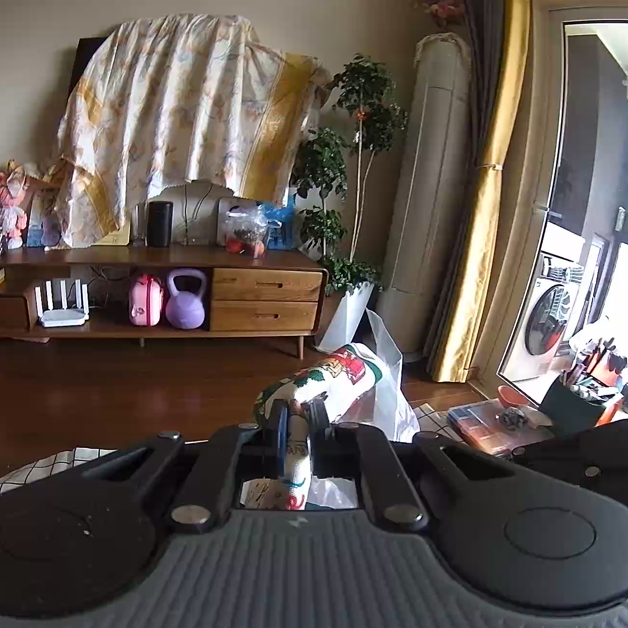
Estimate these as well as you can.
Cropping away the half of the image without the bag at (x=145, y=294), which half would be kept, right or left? left
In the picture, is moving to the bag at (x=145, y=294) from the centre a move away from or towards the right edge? away from
